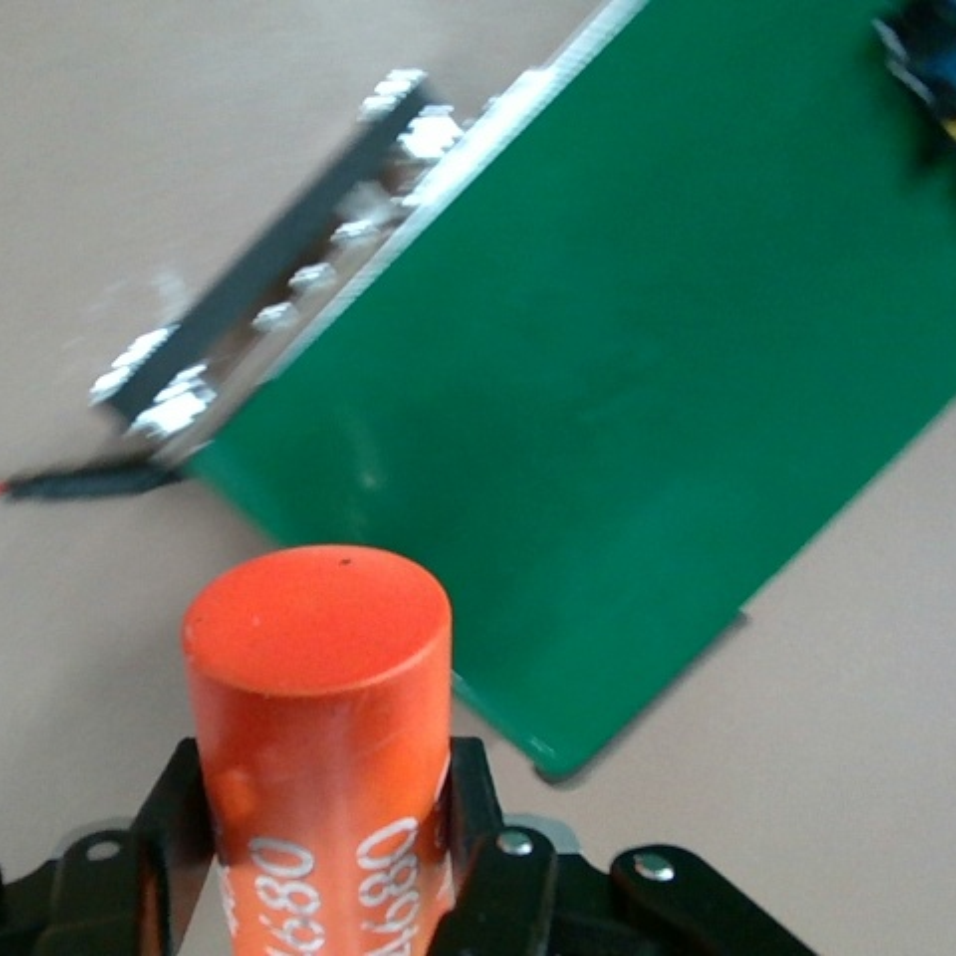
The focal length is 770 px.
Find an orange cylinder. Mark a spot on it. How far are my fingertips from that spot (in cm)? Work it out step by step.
Where the fingertips would meet: pixel (332, 778), depth: about 16.4 cm
Orange cylinder: pixel (315, 646), depth: about 12.5 cm
Ahead = object depth - fingertip depth = 12.5 - 16.4 = -3.9 cm
Right of the fingertips: about 0.0 cm
Down from the fingertips: about -3.6 cm
Straight-line distance = sqrt(ahead^2 + right^2 + down^2) = sqrt((-3.9)^2 + 0.0^2 + (-3.6)^2) = 5.3 cm
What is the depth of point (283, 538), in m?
0.205
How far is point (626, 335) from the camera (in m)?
0.204
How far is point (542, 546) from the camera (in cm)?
21.5
